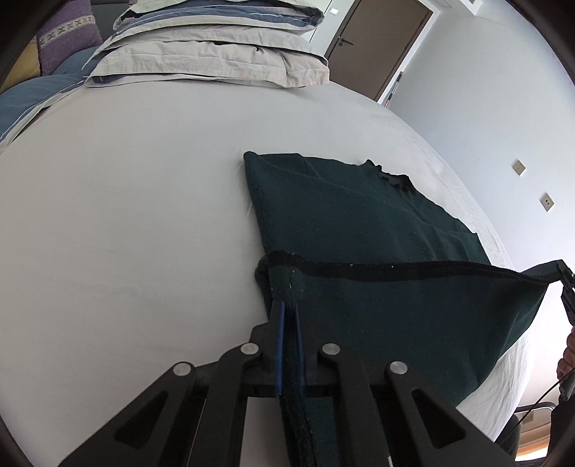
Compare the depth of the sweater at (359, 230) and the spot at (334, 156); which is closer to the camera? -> sweater at (359, 230)
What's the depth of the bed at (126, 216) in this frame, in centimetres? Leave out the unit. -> 15
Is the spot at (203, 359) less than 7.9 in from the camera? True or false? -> true
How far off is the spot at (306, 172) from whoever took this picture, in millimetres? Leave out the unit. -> 247
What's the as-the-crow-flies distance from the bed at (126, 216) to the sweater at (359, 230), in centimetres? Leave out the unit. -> 22
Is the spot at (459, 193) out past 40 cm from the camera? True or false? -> true
